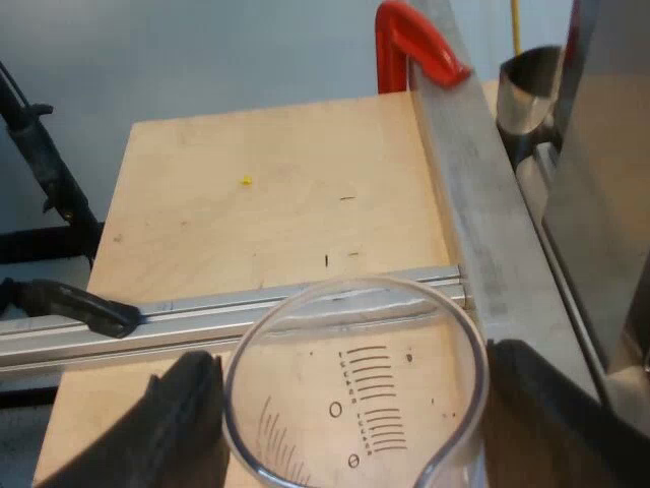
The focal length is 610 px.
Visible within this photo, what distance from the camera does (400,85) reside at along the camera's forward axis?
1.967ft

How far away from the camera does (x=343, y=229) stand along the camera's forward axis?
0.490 m

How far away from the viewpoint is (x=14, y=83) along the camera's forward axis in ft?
2.389

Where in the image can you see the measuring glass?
[355,417]

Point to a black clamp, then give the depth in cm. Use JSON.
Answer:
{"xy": [76, 305], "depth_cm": 40.8}

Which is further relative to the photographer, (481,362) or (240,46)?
(240,46)

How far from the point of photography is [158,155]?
0.579 m

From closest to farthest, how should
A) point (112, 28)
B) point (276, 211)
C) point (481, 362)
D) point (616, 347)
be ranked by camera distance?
point (481, 362) → point (616, 347) → point (276, 211) → point (112, 28)

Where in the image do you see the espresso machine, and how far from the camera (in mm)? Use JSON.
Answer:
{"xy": [599, 203], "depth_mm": 321}

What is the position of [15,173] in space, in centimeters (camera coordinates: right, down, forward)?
(-67.1, -18.2, 131.3)

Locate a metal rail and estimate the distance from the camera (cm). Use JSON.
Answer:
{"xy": [152, 325], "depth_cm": 41.1}

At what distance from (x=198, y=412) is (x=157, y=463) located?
0.057 ft

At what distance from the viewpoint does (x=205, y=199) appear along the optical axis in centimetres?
53.1

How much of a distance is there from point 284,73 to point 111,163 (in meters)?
0.423

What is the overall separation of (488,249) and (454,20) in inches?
11.47

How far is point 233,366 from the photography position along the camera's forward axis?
0.125 metres

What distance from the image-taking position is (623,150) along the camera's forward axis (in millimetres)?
290

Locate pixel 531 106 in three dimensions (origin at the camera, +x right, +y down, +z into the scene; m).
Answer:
(0.142, -0.109, 0.443)

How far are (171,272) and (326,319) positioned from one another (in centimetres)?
36.2

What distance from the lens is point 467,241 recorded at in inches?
15.83

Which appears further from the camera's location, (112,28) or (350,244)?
(112,28)

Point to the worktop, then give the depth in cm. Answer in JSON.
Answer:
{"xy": [274, 193], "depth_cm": 52.7}
